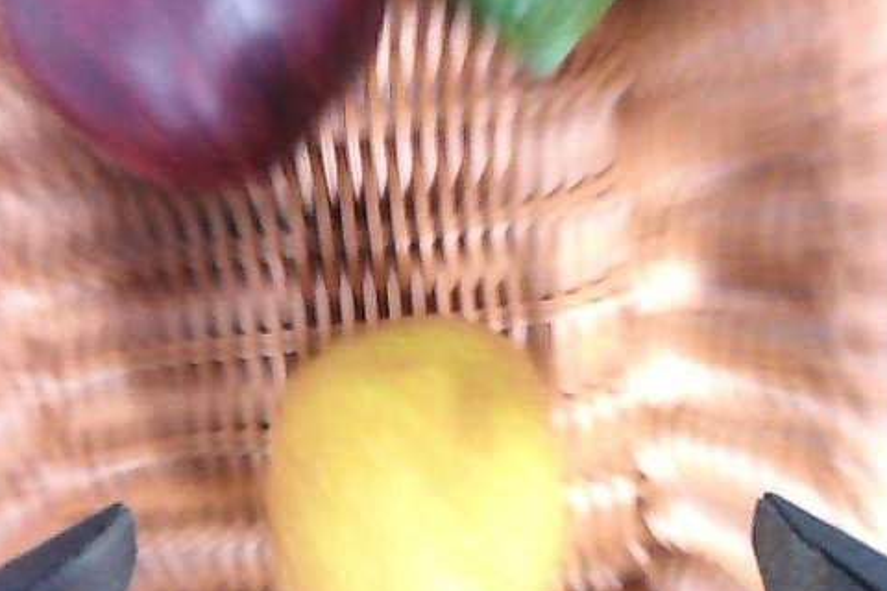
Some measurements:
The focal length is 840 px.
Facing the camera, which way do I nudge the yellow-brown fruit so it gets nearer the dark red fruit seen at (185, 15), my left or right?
right

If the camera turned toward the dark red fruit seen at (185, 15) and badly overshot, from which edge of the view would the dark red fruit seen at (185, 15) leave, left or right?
right

